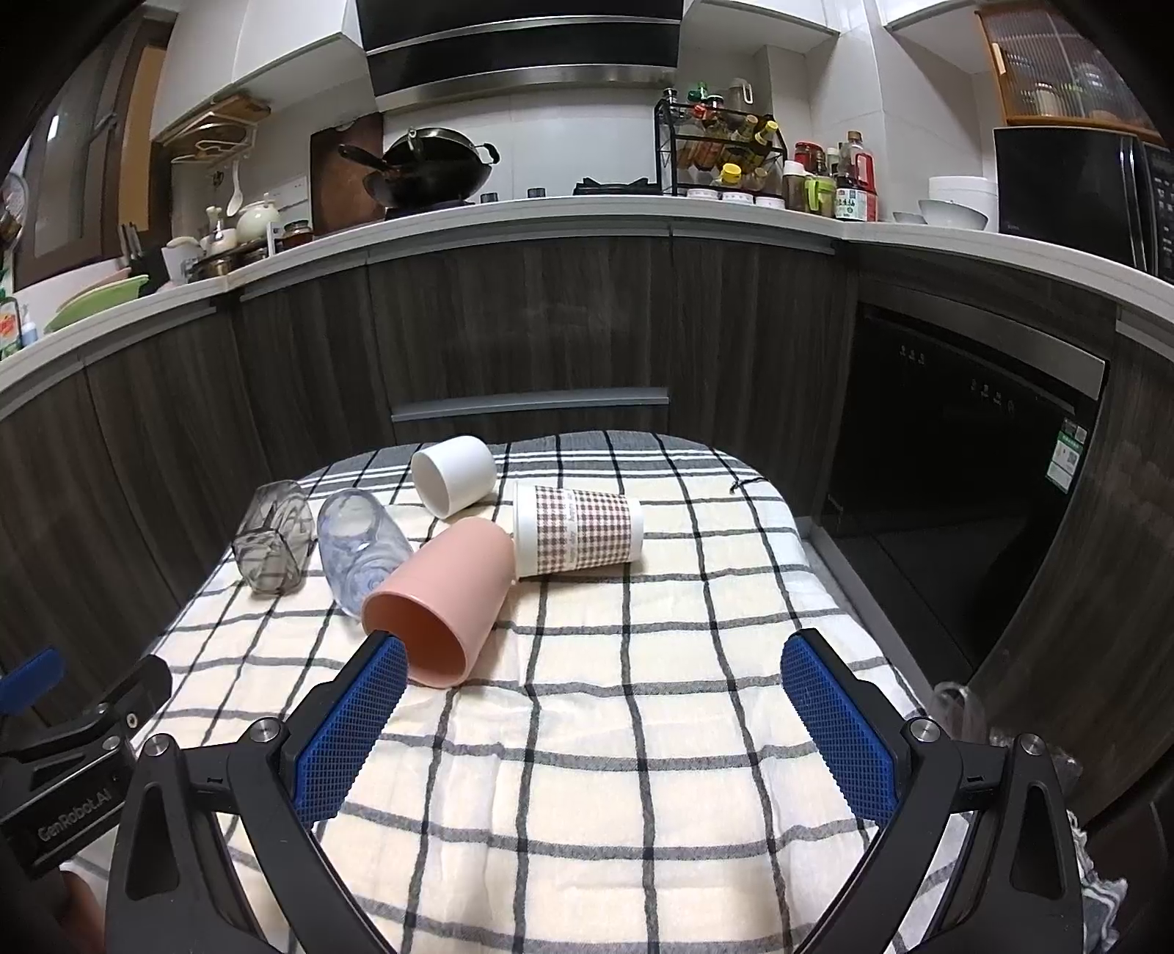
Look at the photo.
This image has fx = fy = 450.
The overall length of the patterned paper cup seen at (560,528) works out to 9 centimeters.
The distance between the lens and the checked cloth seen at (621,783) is 20 centimeters.
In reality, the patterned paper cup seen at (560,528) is 6 centimeters wide.
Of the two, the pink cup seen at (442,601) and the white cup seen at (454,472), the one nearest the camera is the pink cup.
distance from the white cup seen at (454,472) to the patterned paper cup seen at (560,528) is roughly 13 centimeters
